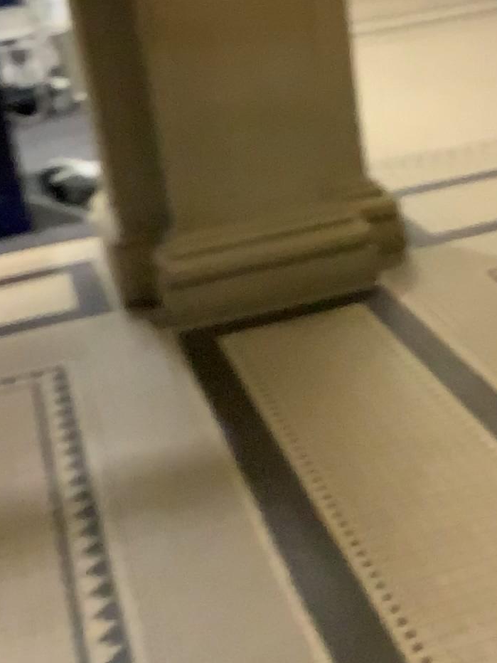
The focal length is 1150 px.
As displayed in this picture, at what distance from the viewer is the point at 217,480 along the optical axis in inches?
112

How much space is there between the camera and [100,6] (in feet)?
11.3

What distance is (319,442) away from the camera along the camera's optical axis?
2.93 m

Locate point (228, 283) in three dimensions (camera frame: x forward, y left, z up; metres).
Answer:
(3.75, 0.06, 0.16)

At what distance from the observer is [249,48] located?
3.58 meters

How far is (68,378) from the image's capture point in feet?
11.5

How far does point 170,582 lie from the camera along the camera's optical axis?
2500 millimetres

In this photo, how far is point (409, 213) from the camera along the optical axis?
434cm

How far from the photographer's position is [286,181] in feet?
12.4

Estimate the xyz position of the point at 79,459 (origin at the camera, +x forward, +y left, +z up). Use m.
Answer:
(3.03, 0.43, -0.32)

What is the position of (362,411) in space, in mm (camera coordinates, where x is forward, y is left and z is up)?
(3055, -298, -207)

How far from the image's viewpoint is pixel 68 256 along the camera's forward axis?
14.7 ft
